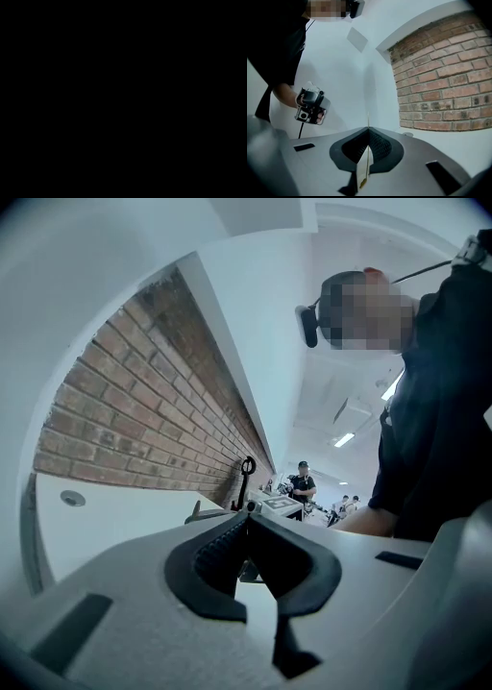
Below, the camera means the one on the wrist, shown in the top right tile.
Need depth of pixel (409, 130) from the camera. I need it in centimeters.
I'd estimate 33.4 cm.
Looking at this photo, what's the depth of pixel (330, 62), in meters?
The camera is 0.369 m from pixel (330, 62).
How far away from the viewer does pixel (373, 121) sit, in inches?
Looks like 15.1 in.
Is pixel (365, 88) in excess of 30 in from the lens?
Nope.
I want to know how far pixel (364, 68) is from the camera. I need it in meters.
It's 0.480 m away.
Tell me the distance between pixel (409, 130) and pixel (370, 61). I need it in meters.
Somewhere around 0.548 m.
